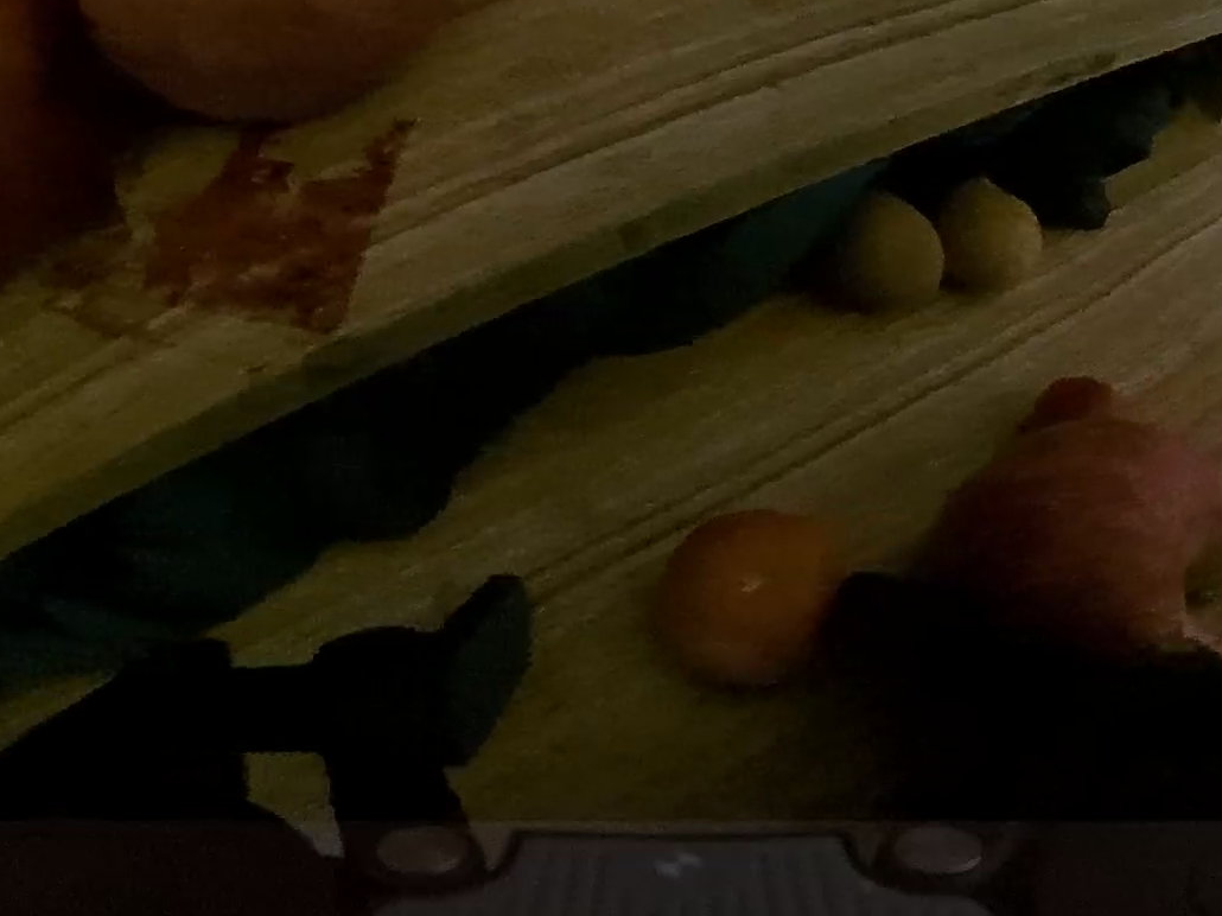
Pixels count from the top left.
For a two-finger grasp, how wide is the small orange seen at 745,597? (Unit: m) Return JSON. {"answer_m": 0.030}
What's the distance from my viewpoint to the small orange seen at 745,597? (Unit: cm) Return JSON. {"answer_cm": 14.7}
